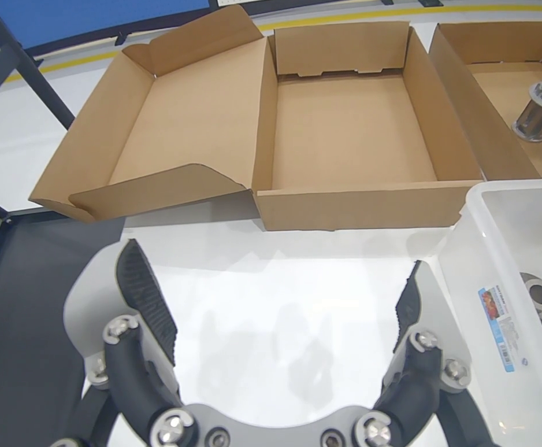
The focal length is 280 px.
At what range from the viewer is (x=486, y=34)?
0.440m

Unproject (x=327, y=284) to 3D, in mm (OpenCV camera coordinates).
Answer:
(57, 61, 274)

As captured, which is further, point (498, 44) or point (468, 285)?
point (498, 44)

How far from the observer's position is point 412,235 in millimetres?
293

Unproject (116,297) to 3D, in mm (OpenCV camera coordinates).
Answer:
(-50, 24, 86)

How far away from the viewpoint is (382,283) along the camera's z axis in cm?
27.0

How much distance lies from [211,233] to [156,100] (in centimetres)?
23.8

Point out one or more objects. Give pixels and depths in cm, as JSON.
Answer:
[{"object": "counter", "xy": [300, 237], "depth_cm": 30.5}]

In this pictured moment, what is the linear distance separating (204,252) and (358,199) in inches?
6.75

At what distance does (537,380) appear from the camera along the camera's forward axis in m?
0.148

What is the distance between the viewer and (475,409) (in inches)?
2.81

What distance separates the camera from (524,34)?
43.5 cm

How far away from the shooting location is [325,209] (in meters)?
0.275

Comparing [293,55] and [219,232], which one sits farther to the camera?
[293,55]

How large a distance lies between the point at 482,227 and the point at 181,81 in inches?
16.64

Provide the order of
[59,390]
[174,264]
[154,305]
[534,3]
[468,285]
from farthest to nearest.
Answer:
[534,3] → [59,390] → [174,264] → [468,285] → [154,305]

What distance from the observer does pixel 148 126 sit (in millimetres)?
386

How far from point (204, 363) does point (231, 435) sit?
215 mm
